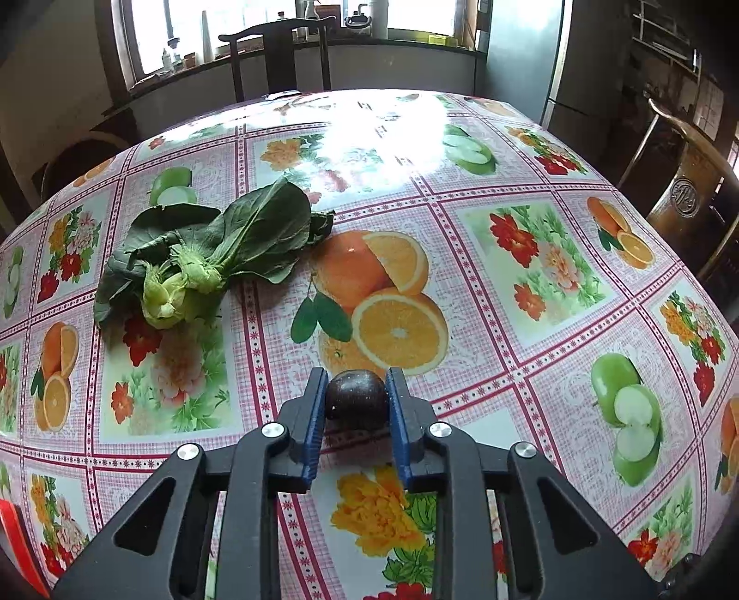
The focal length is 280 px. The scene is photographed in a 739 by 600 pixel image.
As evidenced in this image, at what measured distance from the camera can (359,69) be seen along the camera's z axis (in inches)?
37.78

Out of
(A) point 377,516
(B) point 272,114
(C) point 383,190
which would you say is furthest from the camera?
(B) point 272,114

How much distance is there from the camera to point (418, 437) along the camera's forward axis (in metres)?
0.078

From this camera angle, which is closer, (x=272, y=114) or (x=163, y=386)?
(x=163, y=386)

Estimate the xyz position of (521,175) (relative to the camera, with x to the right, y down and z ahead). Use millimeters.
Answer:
(144, -111, 198)

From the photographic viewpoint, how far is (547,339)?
0.135 m

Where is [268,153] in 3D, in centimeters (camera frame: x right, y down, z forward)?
(-7.1, -12.3, 20.3)

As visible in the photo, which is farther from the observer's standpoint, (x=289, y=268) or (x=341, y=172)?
(x=341, y=172)

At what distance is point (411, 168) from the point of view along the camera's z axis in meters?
0.196

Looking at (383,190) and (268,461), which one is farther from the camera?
(383,190)

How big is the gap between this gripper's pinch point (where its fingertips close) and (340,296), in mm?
44

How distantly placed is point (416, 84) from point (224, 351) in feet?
4.916

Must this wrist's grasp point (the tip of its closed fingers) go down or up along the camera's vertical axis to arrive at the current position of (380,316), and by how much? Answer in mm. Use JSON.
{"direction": "up", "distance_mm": 28}

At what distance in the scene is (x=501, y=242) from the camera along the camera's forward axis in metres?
0.167

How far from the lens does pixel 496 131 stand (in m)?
0.231

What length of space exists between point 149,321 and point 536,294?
225mm

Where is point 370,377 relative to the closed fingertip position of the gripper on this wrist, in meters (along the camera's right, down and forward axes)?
(0.006, -0.005, -0.018)

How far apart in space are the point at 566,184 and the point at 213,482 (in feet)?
1.062

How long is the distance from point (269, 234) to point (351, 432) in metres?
0.114

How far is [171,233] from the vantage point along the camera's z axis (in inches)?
5.98

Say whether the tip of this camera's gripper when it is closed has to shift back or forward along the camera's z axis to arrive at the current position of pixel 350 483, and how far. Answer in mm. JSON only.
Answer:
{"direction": "back", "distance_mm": 27}

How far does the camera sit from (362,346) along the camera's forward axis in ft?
0.454

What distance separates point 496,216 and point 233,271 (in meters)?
0.176

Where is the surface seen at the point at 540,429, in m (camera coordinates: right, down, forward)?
(0.093, 0.064, 0.110)

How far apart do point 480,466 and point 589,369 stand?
0.116 m

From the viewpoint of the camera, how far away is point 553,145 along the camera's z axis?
0.783 ft

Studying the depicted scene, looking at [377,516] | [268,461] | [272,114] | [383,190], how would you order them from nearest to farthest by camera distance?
[268,461] < [377,516] < [383,190] < [272,114]
